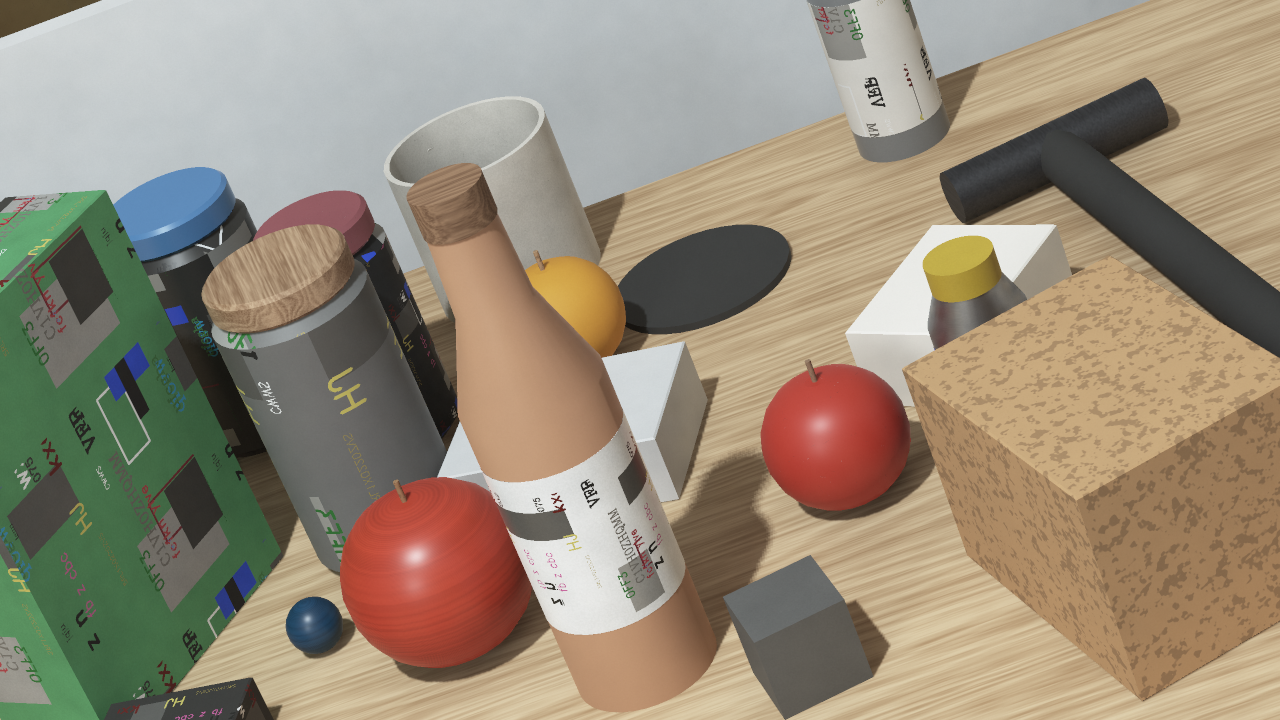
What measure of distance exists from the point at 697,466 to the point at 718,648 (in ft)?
0.469

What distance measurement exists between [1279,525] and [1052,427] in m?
0.090

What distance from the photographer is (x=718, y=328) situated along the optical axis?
1.464 m

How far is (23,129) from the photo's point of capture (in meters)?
1.823

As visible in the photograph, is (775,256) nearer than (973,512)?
No

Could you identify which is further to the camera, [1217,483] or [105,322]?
[105,322]

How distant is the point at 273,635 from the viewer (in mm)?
1364

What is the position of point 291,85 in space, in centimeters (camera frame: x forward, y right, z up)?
(182.9, -20.8, 16.4)

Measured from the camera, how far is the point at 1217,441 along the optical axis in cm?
108.9

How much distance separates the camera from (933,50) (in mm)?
1864

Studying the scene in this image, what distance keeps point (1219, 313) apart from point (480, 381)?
0.338 m

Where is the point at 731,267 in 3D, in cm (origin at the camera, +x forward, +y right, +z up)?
(150.3, 4.5, 4.5)

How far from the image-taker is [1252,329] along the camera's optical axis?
1268mm

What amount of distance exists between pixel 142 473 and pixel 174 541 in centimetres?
3.7

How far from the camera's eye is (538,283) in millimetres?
1444

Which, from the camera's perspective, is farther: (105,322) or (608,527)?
(105,322)

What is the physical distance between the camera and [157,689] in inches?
52.88
